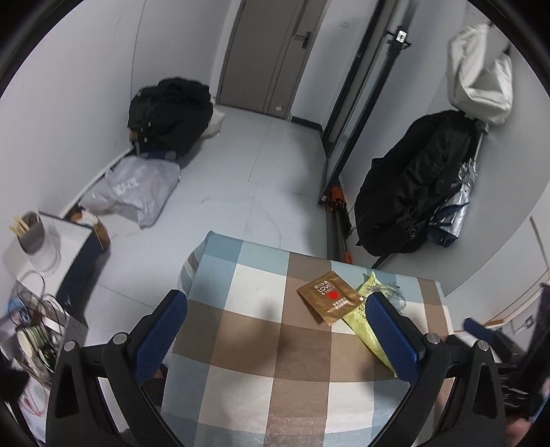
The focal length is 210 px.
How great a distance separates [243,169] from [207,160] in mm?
224

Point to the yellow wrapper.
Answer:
(366,325)

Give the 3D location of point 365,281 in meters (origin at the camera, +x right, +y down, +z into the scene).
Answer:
(0.132, 0.067, 0.281)

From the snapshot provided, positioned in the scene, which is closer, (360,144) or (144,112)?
(144,112)

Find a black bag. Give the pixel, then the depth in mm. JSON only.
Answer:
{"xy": [169, 113], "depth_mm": 714}

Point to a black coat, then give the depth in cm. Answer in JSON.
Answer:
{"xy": [413, 186], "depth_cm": 38.9}

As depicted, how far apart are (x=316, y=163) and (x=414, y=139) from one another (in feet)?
3.62

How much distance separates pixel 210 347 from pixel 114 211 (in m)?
0.79

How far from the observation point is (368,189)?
592 millimetres

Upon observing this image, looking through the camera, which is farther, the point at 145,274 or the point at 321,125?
the point at 321,125

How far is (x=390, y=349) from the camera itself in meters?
0.07

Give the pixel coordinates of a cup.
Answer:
[32,234]

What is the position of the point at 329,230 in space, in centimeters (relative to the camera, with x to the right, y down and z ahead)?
(26.1, -1.9, 98.4)

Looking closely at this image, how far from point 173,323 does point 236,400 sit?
126mm

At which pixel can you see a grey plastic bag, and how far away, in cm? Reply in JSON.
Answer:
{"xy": [132, 189], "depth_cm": 65.6}

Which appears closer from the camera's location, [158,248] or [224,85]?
[158,248]

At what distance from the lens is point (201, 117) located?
0.87 meters

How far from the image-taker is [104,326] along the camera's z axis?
0.44 meters

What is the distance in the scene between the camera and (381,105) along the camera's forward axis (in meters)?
0.77

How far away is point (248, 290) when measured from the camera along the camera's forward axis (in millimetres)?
230

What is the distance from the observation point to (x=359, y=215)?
2.021ft

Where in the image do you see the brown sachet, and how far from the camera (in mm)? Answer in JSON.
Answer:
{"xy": [328, 298], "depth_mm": 233}

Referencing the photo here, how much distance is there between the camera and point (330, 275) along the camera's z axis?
26.7 cm
